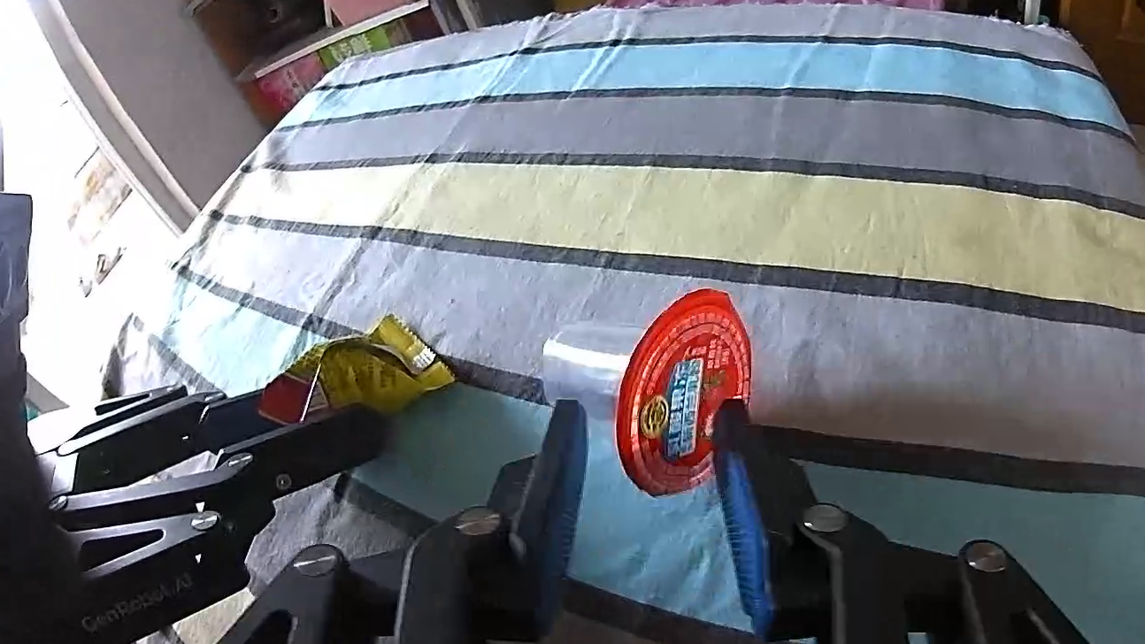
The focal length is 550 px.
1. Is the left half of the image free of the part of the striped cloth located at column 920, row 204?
yes
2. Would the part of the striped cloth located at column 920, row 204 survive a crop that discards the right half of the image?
no
